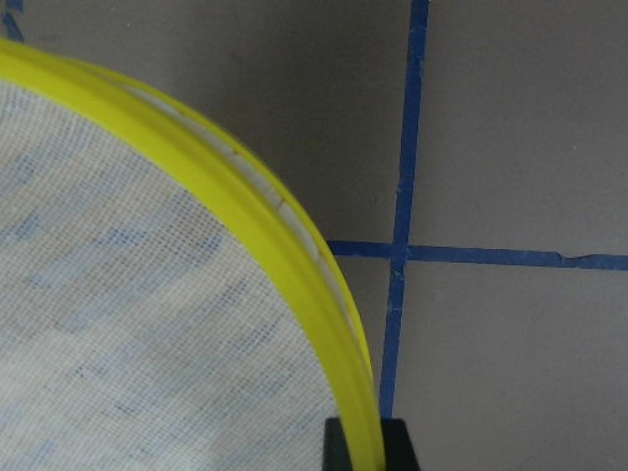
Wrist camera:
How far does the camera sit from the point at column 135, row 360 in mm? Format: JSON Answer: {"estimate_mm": 152}
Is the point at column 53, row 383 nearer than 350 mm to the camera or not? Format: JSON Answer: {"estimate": true}
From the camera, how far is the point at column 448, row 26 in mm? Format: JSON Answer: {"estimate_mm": 339}
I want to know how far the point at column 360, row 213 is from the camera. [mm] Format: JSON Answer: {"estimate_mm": 364}
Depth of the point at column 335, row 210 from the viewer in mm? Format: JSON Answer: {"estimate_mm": 364}
